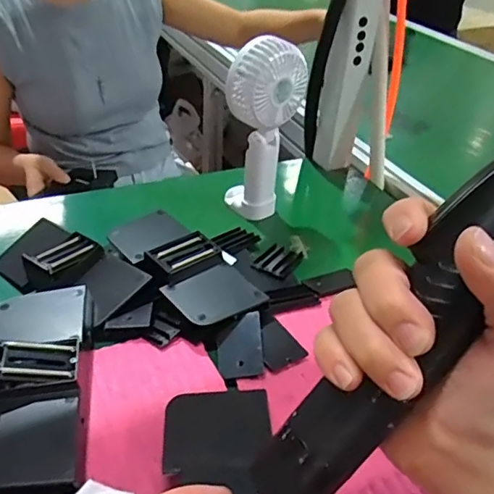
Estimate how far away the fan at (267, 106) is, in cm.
56.8
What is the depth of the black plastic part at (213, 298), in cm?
45.5
